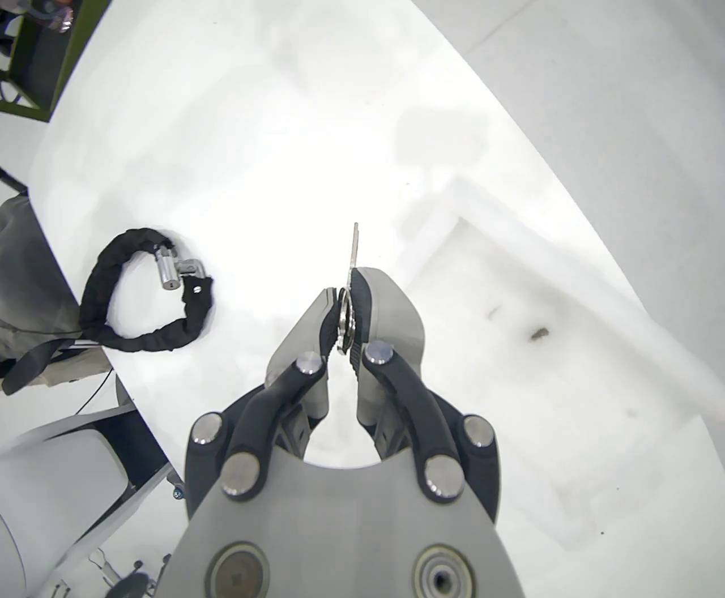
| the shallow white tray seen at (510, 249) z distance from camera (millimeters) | 203 |
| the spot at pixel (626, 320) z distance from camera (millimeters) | 185 |
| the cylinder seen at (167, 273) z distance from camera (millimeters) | 285 |
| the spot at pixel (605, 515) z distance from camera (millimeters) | 212 |
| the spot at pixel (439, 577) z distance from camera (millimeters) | 44 |
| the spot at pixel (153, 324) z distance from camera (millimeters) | 361 |
